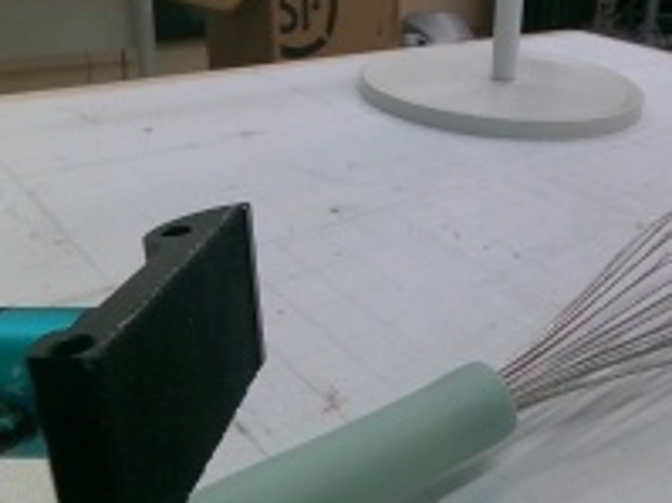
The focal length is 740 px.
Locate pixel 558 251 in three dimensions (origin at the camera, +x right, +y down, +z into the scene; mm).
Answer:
(99, 0, 315)

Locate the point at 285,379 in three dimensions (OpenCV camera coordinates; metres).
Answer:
(-0.015, 0.040, 0.242)

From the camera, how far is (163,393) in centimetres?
8.2

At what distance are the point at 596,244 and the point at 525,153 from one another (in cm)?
11.8

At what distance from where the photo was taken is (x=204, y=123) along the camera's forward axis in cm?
46.6

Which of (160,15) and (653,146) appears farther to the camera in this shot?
(160,15)

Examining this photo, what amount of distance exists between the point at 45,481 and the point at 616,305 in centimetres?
19.8

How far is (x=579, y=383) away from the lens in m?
0.235

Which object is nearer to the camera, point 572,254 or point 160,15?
point 572,254

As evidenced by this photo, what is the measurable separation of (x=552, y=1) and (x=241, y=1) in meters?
0.897

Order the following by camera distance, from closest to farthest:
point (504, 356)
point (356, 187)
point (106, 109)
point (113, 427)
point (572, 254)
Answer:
point (113, 427) < point (504, 356) < point (572, 254) < point (356, 187) < point (106, 109)

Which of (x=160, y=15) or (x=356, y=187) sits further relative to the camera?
(x=160, y=15)

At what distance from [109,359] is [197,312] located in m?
0.018

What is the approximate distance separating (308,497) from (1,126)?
14.21 inches

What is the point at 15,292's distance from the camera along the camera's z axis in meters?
0.293

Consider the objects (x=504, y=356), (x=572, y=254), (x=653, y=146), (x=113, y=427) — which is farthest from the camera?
(x=653, y=146)

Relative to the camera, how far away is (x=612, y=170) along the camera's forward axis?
0.405 metres

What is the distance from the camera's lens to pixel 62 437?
2.90 inches

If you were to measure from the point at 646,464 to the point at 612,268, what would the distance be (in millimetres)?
119

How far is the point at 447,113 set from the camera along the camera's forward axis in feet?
1.507

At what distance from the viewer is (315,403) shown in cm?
23.2

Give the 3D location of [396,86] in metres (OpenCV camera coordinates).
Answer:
(0.043, -0.115, 0.507)

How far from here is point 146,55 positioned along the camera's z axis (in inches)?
85.01
